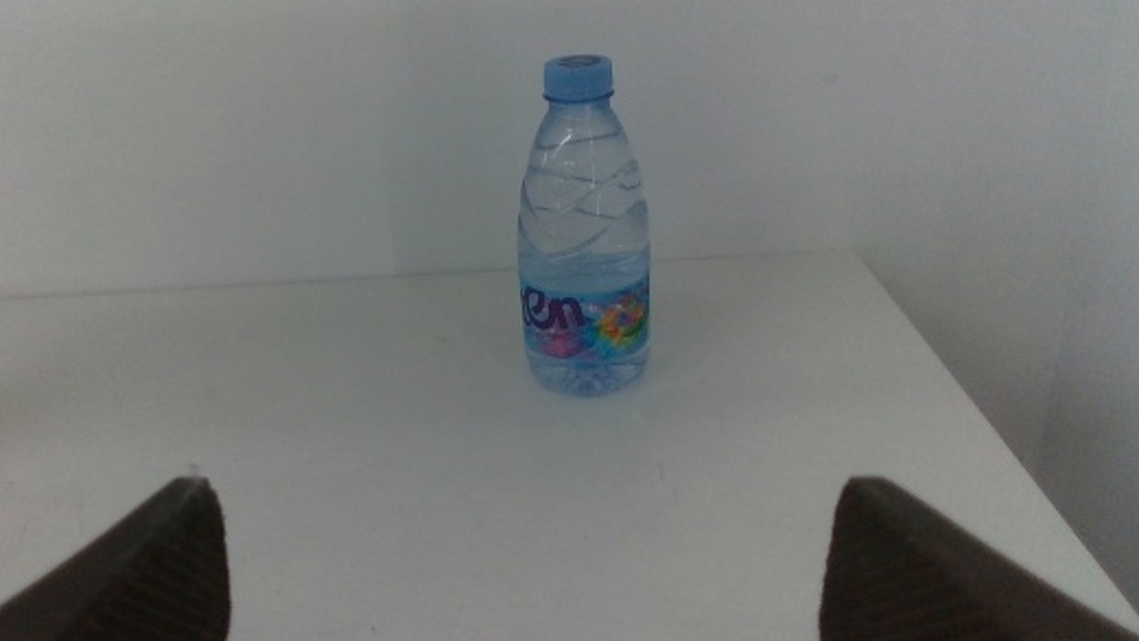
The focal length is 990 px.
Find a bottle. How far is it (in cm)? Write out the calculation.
Position in the image: (584, 215)
Edge pixels: (584, 55), (584, 394)
Size in the image = 394 - 55 = 339 px
True size: about 16.5 cm
Distance = focal length * true size / size in the image = 990 * 16.5 / 339 = 48.2 cm
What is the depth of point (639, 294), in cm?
48.4
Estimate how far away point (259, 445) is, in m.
0.492
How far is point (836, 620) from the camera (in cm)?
11.5
